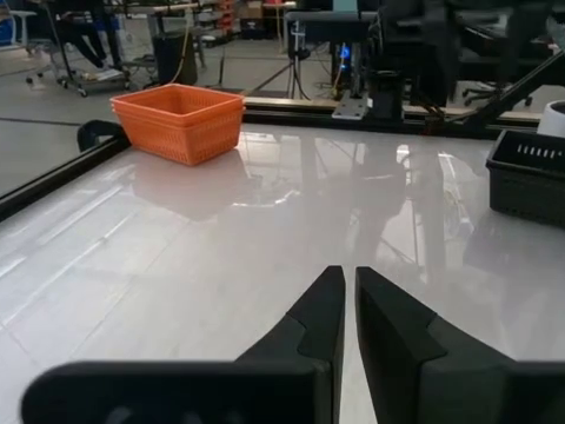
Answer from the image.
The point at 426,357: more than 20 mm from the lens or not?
Yes.
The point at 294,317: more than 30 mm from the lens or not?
Yes.
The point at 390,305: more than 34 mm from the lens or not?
Yes.
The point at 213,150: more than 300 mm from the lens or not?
Yes.
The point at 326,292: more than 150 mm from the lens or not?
No.
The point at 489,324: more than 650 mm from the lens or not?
No.
